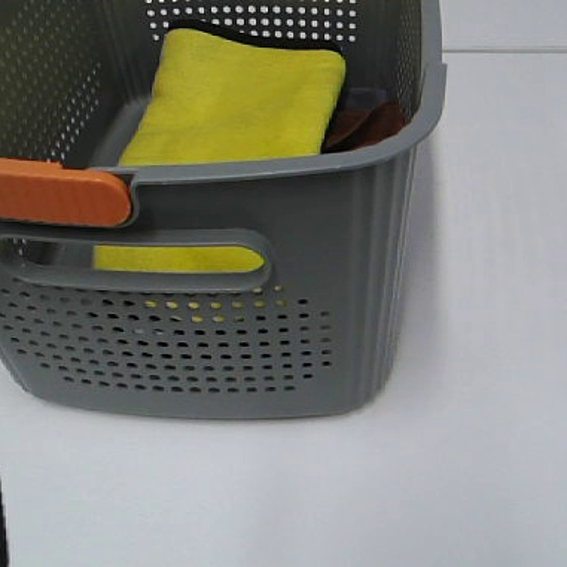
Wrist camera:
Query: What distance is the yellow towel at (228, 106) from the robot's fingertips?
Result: Around 439 millimeters, I'd say.
